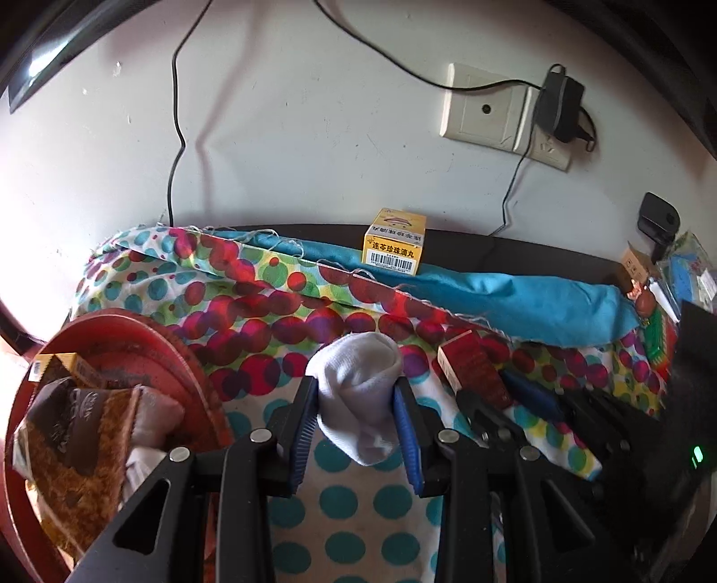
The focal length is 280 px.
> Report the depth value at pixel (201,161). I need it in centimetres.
Depth: 25.0 cm.
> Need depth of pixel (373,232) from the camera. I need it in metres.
Estimated at 0.230 m.
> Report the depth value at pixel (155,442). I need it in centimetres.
Around 13.4 cm.
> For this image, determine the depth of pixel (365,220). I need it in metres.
I'd say 0.320 m.
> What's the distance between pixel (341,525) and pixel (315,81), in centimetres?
I get 35.5 cm.
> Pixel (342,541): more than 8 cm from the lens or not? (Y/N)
Y
